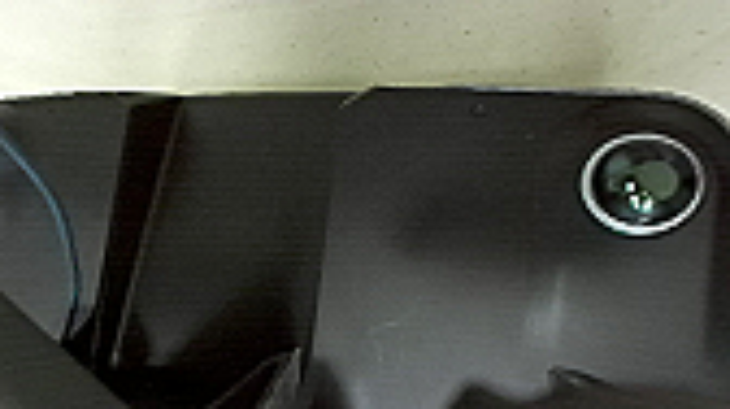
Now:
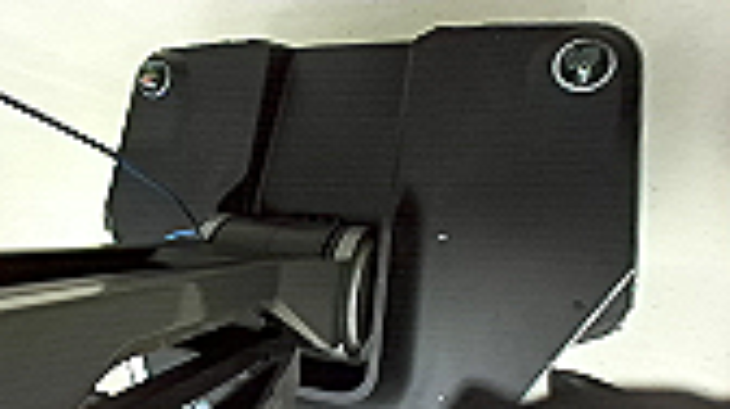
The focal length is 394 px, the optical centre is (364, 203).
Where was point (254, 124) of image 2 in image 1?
[104, 231]
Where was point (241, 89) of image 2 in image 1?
[88, 171]
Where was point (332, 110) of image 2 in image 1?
[227, 205]
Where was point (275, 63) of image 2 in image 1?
[142, 128]
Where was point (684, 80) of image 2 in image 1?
out of view
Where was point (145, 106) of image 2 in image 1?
out of view
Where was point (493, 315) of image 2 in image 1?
out of view
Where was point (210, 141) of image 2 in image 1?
[46, 252]
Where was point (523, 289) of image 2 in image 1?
out of view
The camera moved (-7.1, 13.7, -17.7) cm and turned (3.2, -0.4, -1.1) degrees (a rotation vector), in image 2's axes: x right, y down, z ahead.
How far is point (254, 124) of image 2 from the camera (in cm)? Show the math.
Same point in image 1: (104, 231)
Lens distortion: small
Corrected for the turn = (104, 231) rotated by (-3.2, 0.4, 1.1) degrees = (106, 248)
Shift in x = 106 - 254 = -148 px
Pixels from centre = 106 - 364 = -258 px
Depth = (focal length * move right - pixels from centre * move ahead) / shift = (394 * (-7.1) - (-258) * (-17.7)) / (-148) = (-2797.4 - 4566.6) / (-148) = -7364 / (-148) = 49.8 cm
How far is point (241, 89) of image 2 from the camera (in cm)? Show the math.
Same point in image 1: (88, 171)
Lens distortion: small
Corrected for the turn = (88, 171) rotated by (-3.2, 0.4, 1.1) degrees = (93, 188)
Shift in x = 93 - 241 = -148 px
Pixels from centre = 93 - 364 = -271 px
Depth = (focal length * move right - pixels from centre * move ahead) / shift = (394 * (-7.1) - (-271) * (-17.7)) / (-148) = (-2797.4 - 4796.7) / (-148) = -7594.1 / (-148) = 51.3 cm
